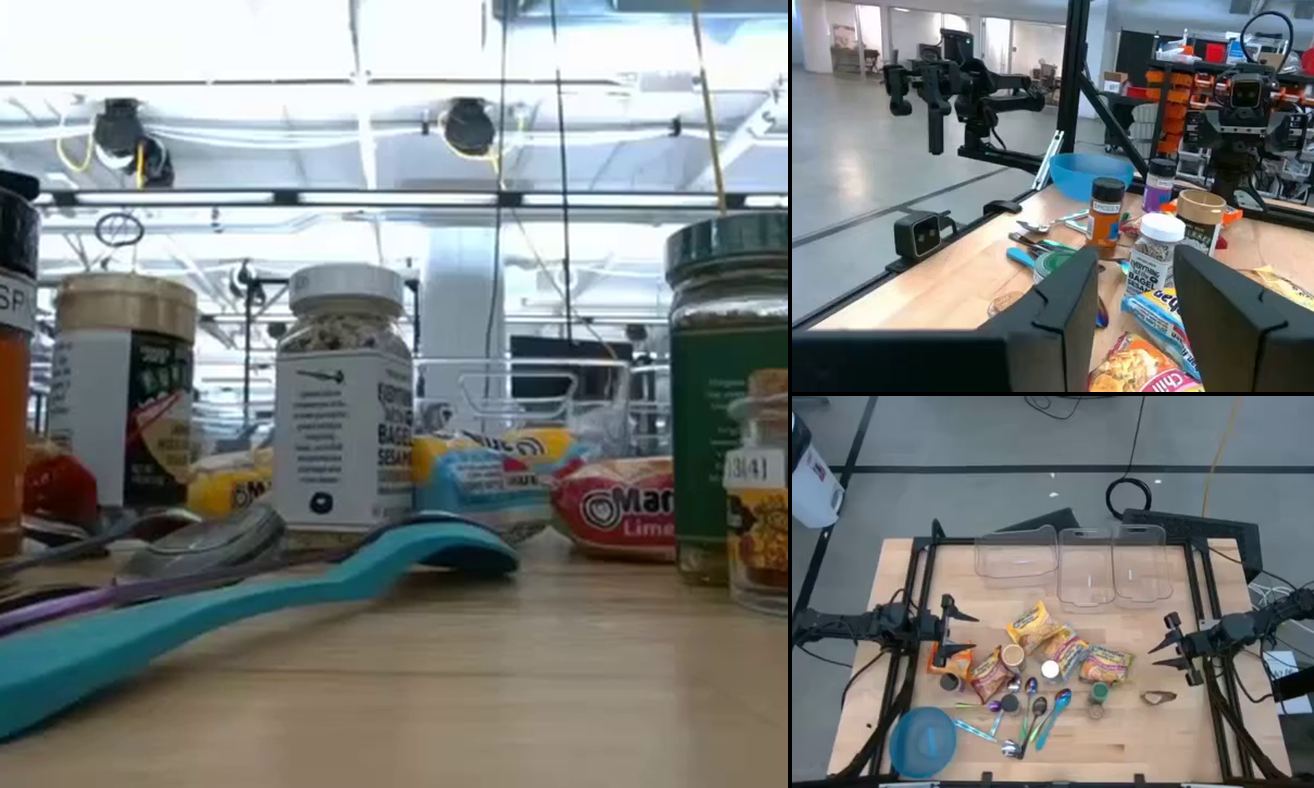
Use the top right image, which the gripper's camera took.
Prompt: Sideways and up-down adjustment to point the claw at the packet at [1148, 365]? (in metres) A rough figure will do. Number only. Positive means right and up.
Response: [+0.03, -0.16]

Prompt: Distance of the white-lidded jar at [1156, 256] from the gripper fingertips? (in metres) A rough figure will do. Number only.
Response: 0.25

